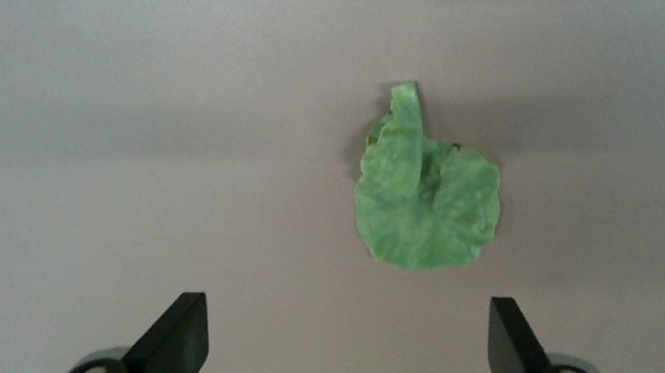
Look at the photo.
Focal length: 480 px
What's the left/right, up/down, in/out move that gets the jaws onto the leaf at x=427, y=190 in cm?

4.4 cm to the right, then 1.0 cm up, then 18.2 cm forward

